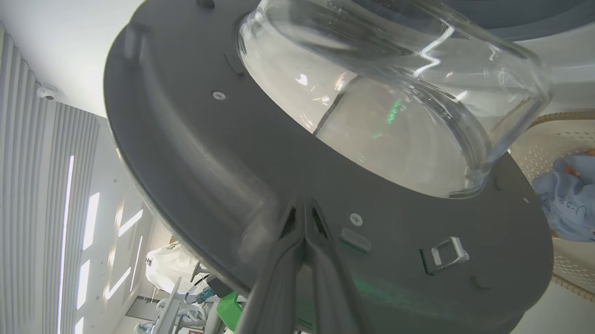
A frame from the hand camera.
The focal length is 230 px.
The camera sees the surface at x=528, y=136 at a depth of 0.39 metres.
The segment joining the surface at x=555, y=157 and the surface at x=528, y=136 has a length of 0.07 metres.
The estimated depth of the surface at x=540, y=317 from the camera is 0.38 metres.
